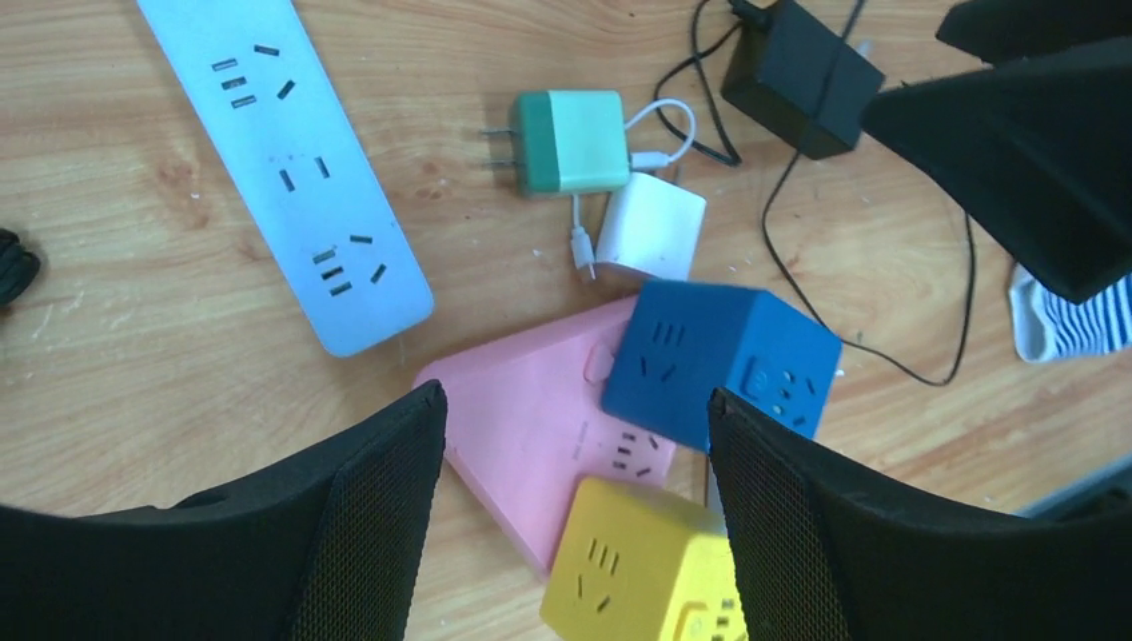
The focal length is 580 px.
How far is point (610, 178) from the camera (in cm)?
24.3
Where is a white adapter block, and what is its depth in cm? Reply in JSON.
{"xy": [242, 56], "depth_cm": 19.2}
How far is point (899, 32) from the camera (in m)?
0.338
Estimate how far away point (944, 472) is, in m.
0.370
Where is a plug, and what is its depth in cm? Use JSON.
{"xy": [788, 47], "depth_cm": 27.0}
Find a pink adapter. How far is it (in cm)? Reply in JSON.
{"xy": [531, 437], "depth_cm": 22.1}
